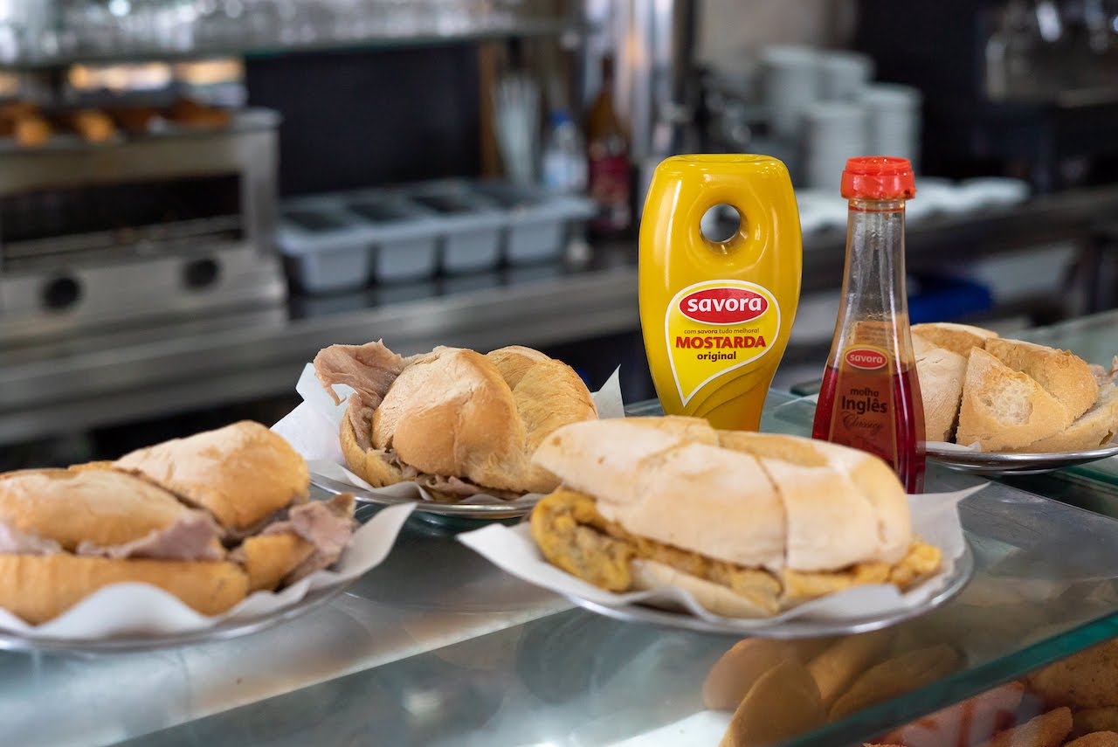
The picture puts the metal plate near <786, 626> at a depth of 88.3 centimeters.
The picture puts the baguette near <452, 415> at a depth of 103.6 centimeters.
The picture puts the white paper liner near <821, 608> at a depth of 88.5 centimeters.
